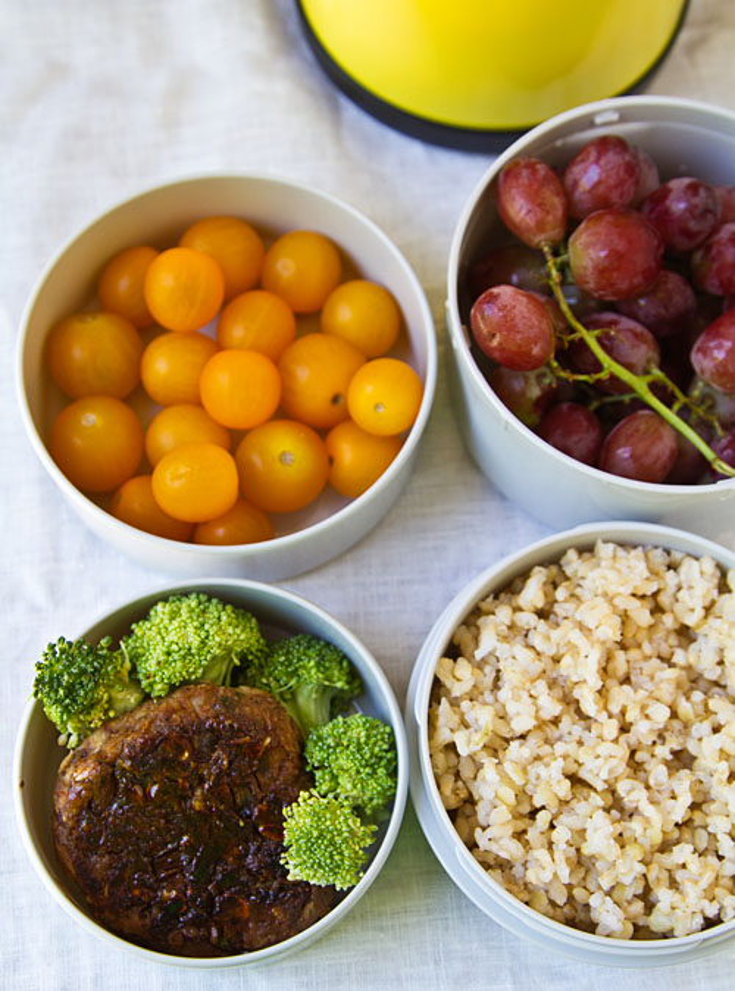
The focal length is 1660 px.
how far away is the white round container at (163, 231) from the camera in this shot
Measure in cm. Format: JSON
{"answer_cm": 49.8}
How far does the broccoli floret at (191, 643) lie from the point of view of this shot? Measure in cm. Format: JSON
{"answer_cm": 43.8}
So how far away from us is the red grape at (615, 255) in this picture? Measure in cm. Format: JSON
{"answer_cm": 43.6}
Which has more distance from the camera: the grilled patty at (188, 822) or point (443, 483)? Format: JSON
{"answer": "point (443, 483)"}
